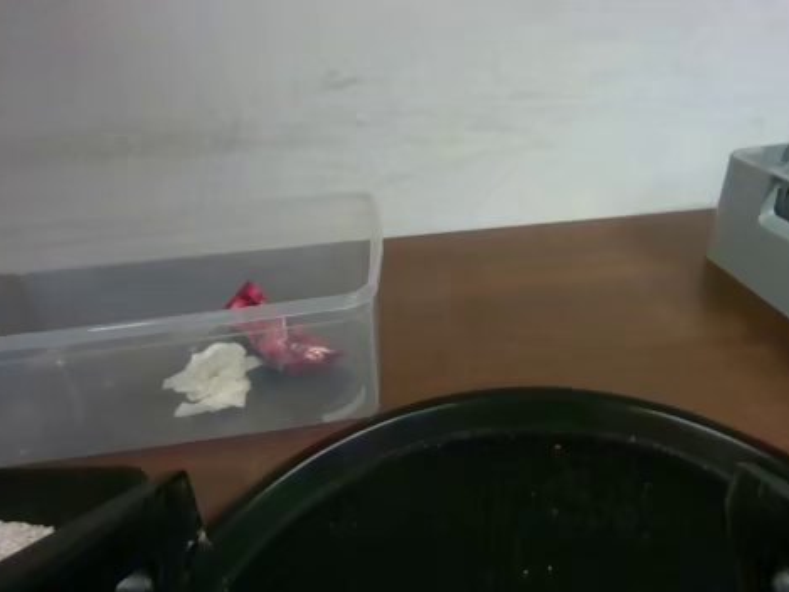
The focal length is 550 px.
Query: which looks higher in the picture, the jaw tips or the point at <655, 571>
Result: the jaw tips
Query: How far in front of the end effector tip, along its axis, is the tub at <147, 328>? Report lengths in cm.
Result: 18.0 centimeters
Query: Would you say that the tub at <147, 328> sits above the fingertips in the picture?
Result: yes
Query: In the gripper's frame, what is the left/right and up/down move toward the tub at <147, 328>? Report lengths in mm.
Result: left: 167 millimeters and down: 65 millimeters
